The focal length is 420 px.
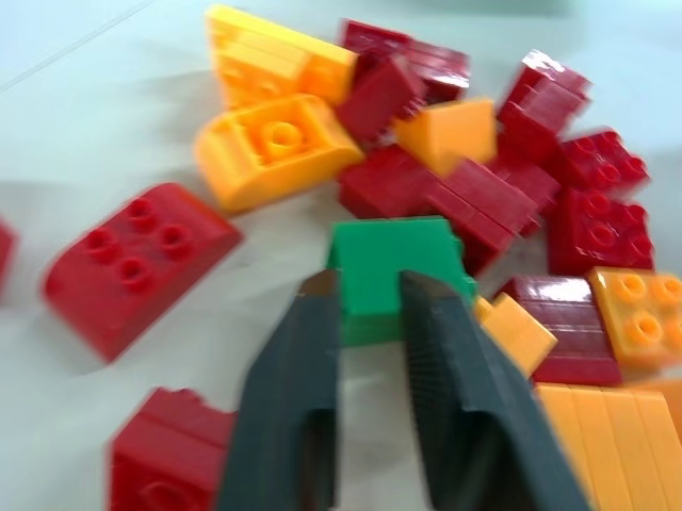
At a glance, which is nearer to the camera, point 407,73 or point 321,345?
point 321,345

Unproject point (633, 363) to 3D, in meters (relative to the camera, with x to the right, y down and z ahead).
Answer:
(0.093, 0.034, 0.132)

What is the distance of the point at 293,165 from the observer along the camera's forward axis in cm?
14.7

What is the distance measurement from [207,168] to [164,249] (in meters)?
0.038

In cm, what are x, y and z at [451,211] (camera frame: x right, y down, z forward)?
(3.8, -1.6, 14.4)

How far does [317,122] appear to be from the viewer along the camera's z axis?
0.506 ft

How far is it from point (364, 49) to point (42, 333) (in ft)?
0.501

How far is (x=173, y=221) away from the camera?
132 mm

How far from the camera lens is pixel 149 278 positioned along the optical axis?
121mm

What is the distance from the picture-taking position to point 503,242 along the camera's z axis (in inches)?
5.45

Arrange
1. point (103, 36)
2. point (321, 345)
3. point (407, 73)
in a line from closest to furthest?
point (321, 345), point (407, 73), point (103, 36)

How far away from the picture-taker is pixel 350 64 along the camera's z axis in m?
0.161

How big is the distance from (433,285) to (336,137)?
0.085m

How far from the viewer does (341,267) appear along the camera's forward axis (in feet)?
0.378

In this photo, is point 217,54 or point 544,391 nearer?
point 544,391

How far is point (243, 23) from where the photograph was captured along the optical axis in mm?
163

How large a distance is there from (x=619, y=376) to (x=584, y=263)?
40 mm
